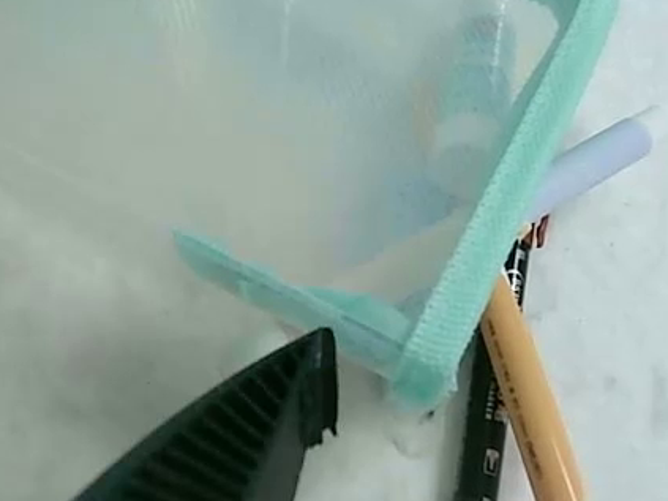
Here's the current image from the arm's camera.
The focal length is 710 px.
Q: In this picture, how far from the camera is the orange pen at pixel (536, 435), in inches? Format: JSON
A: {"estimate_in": 6.9}
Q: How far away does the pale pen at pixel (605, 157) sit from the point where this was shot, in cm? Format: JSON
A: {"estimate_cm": 22.0}
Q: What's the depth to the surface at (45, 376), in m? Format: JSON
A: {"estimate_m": 0.176}
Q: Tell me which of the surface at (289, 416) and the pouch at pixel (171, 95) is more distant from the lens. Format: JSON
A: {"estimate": "pouch at pixel (171, 95)"}
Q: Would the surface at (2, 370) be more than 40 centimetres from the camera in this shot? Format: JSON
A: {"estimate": false}
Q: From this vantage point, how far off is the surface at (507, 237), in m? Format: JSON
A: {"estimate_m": 0.162}
